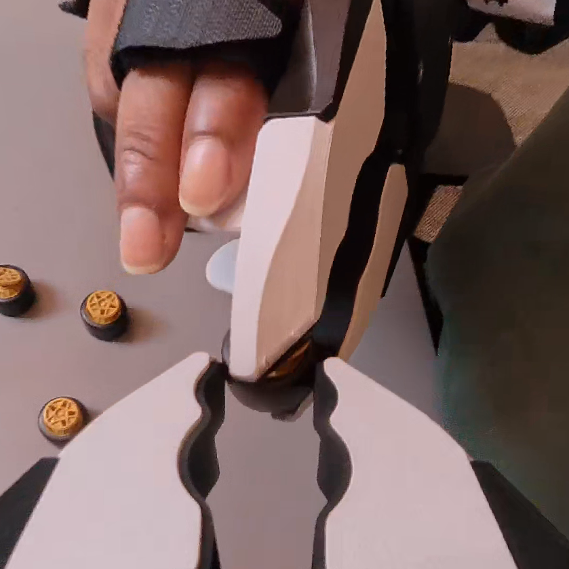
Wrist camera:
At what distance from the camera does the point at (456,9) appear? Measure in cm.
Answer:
It's 20.1cm away.
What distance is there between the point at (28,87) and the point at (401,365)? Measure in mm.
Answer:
Best guess: 287mm.
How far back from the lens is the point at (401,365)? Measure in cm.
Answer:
32.2cm from the camera.
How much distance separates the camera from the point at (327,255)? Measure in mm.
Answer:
Depth: 128mm.
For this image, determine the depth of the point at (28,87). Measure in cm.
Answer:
Depth: 37.2cm.
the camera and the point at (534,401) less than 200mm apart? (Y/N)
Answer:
N.
